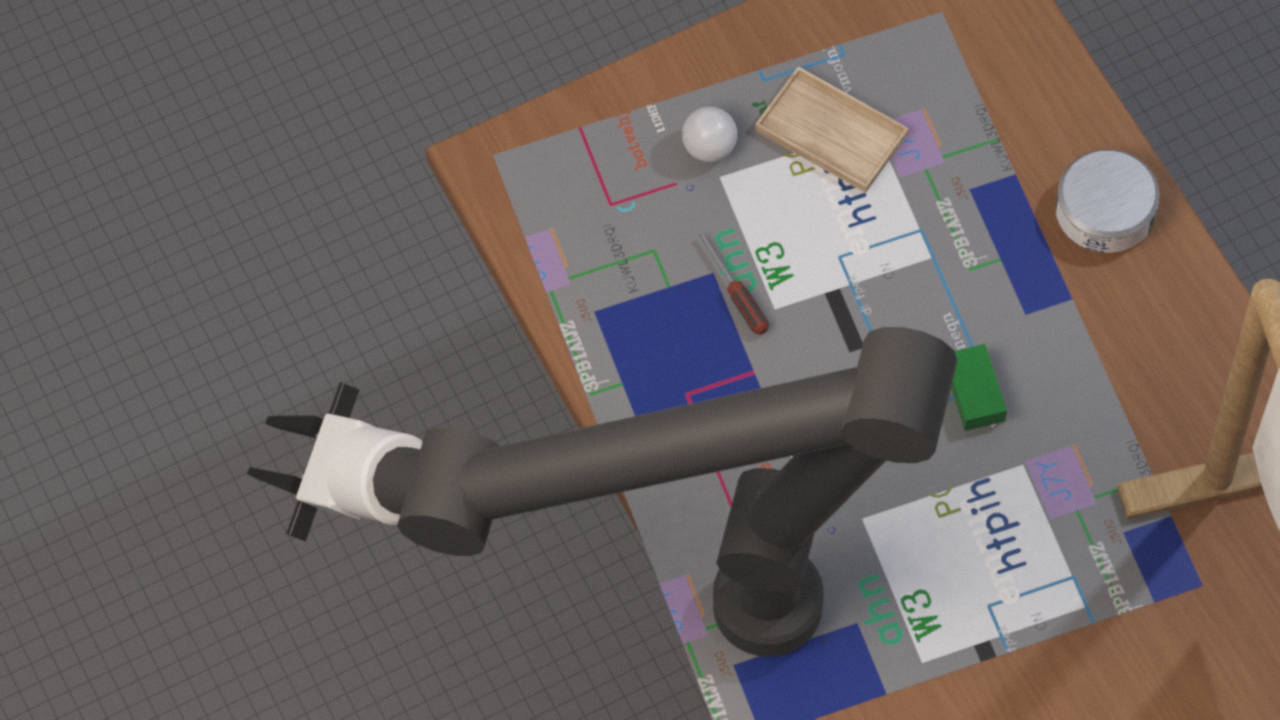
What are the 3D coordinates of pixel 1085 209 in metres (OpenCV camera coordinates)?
(0.373, -0.126, 3.290)

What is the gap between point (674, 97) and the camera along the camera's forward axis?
3384 millimetres

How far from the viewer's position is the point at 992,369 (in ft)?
10.633

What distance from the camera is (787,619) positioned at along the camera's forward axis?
3.132 m

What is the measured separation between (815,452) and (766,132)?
0.564 metres

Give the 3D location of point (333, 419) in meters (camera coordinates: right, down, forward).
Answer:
(-0.238, 0.046, 3.051)

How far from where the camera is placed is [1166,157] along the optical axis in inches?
165.98

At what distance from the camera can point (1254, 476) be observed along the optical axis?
3205 mm

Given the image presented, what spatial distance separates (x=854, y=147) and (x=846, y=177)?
0.033 meters

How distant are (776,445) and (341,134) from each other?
1547 mm

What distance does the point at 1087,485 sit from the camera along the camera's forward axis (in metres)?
3.217

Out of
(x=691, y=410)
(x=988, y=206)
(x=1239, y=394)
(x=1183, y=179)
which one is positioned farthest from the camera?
(x=1183, y=179)

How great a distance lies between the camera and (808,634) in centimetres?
314.5

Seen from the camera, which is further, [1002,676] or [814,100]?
[814,100]

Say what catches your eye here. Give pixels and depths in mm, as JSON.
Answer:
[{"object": "can", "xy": [1107, 200], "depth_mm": 3293}, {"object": "screwdriver", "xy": [741, 297], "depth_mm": 3282}]

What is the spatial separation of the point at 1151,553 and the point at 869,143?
439mm

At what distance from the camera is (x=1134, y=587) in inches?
125.07
